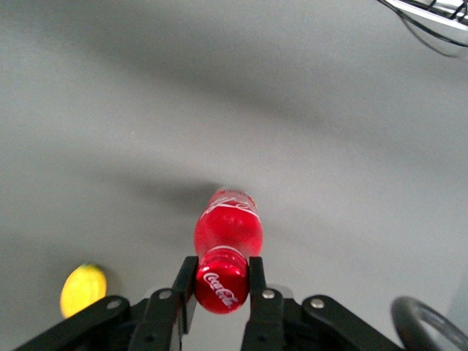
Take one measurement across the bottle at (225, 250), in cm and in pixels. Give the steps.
Real size ≈ 4.1 cm
Endpoints: (194, 247), (258, 255)
Apparent size = sqrt((258 - 194)^2 + (255 - 247)^2) = 64 px
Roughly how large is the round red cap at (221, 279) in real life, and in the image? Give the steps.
Real size ≈ 3.0 cm
Endpoints: (221, 246), (221, 313)
Apparent size = 313 - 246 = 67 px
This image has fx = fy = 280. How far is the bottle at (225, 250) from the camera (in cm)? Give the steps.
Depth = focal length * real size / apparent size = 280 * 4.1 / 64 = 17.9 cm
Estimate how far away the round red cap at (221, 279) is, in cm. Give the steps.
Depth = focal length * real size / apparent size = 280 * 3.0 / 67 = 12.5 cm
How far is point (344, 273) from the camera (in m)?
0.428
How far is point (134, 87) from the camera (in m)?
0.387
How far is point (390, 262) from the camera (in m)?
0.427
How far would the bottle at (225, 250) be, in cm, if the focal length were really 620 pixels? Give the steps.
Depth = focal length * real size / apparent size = 620 * 4.1 / 64 = 39.7 cm
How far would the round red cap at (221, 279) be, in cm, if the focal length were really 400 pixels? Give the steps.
Depth = focal length * real size / apparent size = 400 * 3.0 / 67 = 17.9 cm
